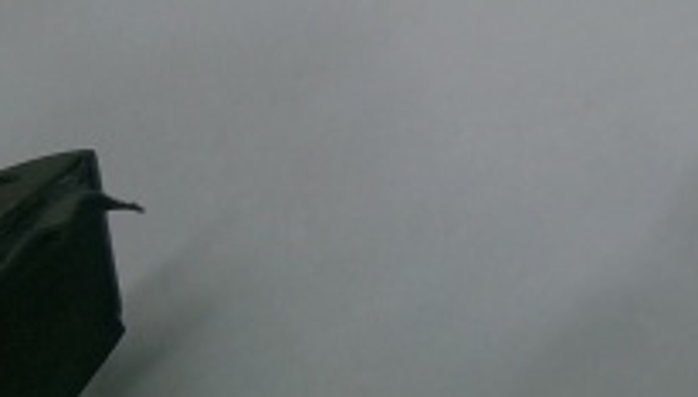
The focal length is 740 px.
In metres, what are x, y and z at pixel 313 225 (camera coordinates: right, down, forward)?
(-0.006, 0.004, 0.125)

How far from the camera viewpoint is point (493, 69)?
13.8cm

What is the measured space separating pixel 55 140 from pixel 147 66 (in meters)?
0.021

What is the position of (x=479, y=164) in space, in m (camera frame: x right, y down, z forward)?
(0.023, -0.006, 0.128)

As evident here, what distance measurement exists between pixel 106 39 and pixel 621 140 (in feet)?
0.318

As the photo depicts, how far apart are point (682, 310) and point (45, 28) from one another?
4.89 inches

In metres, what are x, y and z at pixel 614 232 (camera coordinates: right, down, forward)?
(0.046, 0.006, 0.122)

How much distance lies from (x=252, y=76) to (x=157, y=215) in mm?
31

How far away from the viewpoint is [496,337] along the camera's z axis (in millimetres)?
116

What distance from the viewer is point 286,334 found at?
0.120m

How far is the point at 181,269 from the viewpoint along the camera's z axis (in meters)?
0.124

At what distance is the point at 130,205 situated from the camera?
0.126 metres

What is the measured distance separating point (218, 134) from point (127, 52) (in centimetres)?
2.5

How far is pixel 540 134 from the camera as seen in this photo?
131 millimetres

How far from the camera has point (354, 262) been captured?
123 millimetres

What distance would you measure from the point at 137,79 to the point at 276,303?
4.9cm

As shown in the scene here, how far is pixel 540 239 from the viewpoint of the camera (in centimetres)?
12.2

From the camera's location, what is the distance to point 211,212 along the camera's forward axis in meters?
0.126
